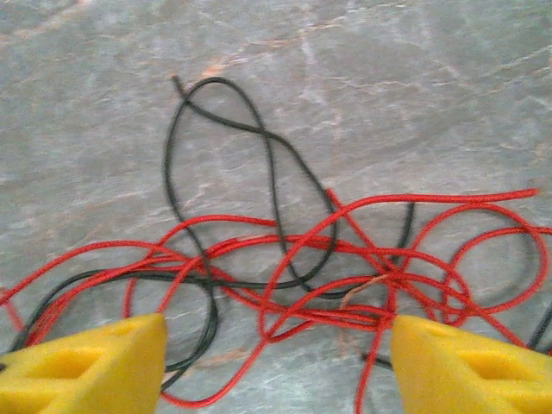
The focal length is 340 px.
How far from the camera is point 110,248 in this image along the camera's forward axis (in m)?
0.20

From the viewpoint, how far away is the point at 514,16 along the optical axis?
18.9cm

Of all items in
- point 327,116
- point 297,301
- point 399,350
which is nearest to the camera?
point 399,350

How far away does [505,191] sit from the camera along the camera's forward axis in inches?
6.98

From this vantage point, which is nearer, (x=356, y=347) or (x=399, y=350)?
(x=399, y=350)

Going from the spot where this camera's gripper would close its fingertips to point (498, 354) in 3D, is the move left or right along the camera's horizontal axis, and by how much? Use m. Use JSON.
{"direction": "right", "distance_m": 0.046}

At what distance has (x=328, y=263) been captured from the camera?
185 millimetres

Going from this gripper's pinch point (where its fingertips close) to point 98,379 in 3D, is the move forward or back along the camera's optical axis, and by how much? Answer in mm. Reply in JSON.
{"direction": "back", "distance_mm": 33}

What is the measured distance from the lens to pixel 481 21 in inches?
7.54

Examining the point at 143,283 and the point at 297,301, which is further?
the point at 143,283

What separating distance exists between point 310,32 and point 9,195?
0.723 ft

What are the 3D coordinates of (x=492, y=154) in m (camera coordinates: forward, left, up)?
(0.181, -0.115, 0.027)

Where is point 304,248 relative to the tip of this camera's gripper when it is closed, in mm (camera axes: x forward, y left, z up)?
(95, -14, 10)

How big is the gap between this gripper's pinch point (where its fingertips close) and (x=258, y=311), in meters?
0.10

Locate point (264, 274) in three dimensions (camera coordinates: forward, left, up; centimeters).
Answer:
(18.9, 0.8, -3.9)

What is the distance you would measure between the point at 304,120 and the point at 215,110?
0.181 ft

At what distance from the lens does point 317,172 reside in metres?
0.19

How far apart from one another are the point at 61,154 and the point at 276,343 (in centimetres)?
18.0

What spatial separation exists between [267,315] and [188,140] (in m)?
0.11

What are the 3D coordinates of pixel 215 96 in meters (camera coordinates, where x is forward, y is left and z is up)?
(0.208, 0.040, 0.067)

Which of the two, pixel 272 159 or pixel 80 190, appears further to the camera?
pixel 80 190

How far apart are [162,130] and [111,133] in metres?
0.04

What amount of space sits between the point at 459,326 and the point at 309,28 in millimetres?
189

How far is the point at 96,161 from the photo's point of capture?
213 millimetres

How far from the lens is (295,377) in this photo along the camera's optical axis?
179 millimetres

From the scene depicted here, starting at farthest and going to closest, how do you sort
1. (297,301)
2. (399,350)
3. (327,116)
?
1. (327,116)
2. (297,301)
3. (399,350)

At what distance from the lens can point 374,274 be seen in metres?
0.18
